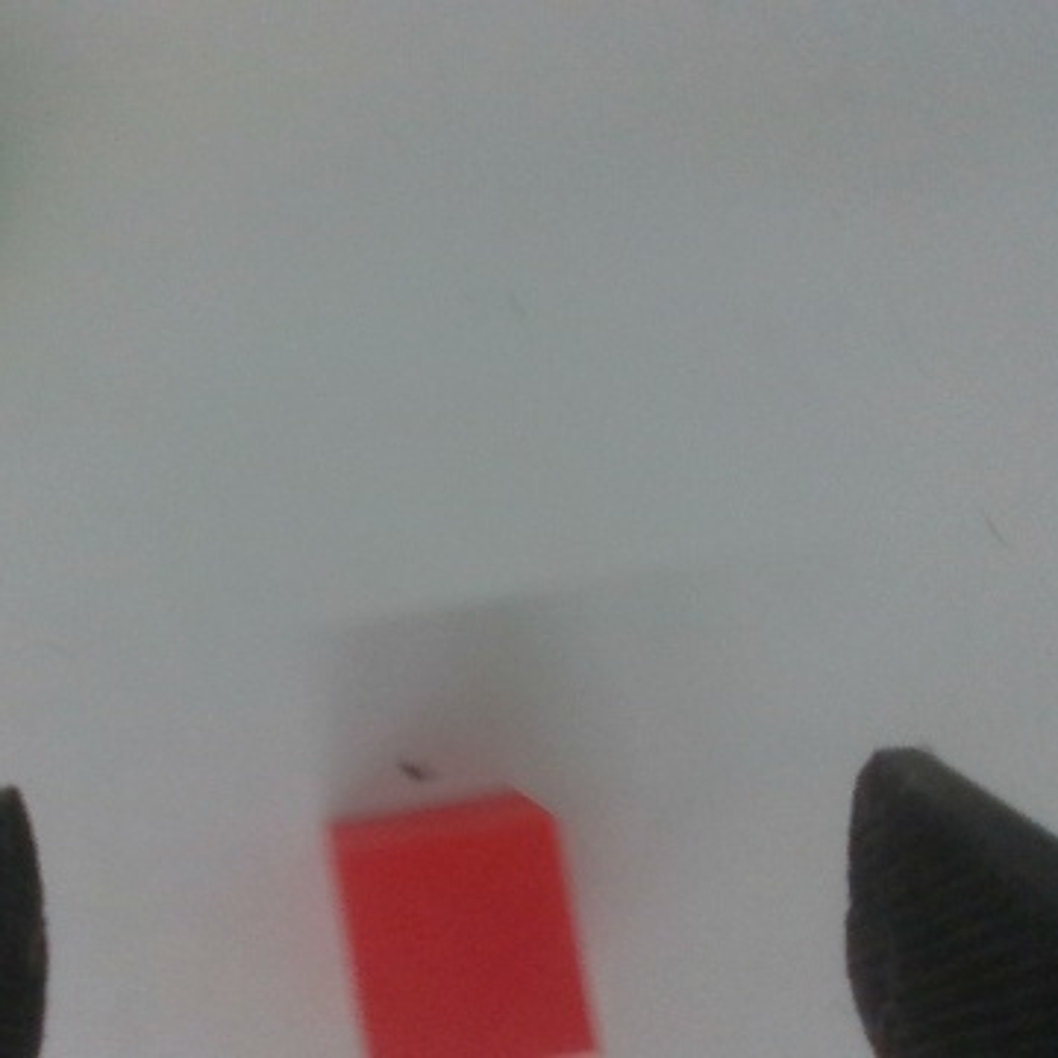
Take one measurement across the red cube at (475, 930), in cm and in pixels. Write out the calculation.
Real size: about 4.4 cm
Opposite edges: (350, 951), (573, 915)
Size in the image = sqrt((573 - 350)^2 + (951 - 915)^2) = 226 px
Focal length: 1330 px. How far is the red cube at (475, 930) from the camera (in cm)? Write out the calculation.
Depth = focal length * real size / size in the image = 1330 * 4.4 / 226 = 25.9 cm
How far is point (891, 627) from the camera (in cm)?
34.1
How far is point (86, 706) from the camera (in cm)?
32.2
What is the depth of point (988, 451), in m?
0.347
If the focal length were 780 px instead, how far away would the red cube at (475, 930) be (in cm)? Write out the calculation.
Depth = focal length * real size / size in the image = 780 * 4.4 / 226 = 15.2 cm
